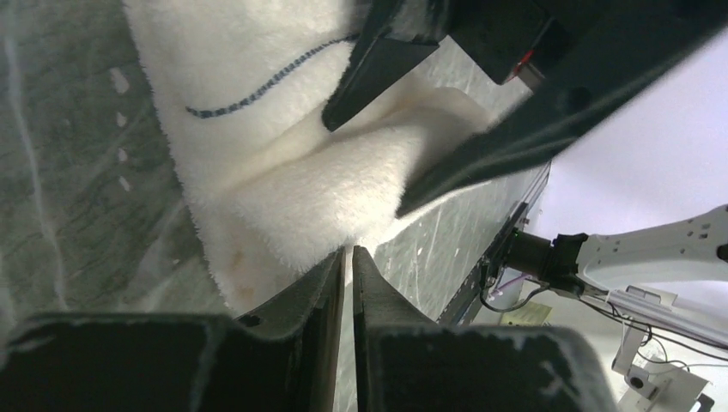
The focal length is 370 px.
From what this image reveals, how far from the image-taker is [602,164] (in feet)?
2.38

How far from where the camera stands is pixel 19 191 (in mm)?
95

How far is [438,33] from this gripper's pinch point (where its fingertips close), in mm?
110

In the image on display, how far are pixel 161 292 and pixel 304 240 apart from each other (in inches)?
2.40

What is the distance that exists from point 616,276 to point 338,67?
18.79 inches

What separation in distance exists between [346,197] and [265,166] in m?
0.03

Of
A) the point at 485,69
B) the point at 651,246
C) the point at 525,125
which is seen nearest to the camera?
the point at 525,125

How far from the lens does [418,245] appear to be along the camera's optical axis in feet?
1.06

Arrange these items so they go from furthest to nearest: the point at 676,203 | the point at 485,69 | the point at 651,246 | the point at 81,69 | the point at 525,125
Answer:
the point at 676,203 > the point at 651,246 > the point at 485,69 > the point at 525,125 > the point at 81,69

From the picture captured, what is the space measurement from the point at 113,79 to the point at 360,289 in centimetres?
9.1

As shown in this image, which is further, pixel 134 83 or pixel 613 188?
pixel 613 188

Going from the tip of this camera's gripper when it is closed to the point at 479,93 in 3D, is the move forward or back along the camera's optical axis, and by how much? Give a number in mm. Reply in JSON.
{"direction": "forward", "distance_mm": 188}

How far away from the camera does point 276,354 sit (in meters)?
0.04

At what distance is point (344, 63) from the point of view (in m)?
0.14

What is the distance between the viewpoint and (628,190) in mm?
716

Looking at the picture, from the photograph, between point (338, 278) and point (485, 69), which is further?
point (485, 69)

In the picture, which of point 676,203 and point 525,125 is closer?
point 525,125

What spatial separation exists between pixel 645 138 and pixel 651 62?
71.9 cm

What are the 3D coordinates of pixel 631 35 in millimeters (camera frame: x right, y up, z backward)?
(69, 44, -94)

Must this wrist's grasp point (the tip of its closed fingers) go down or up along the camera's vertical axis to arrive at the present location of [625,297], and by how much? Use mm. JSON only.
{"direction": "down", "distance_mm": 180}

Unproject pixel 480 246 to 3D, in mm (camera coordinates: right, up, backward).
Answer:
(159, -52, -501)

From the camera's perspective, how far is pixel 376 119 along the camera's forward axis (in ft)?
0.60

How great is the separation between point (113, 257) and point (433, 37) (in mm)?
158

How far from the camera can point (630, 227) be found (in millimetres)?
747

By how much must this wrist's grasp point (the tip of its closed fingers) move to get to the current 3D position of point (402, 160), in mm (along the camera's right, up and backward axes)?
(22, 37, -5)

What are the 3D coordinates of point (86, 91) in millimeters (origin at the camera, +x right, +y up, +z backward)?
(-75, 32, -100)

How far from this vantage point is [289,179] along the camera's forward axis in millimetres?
126
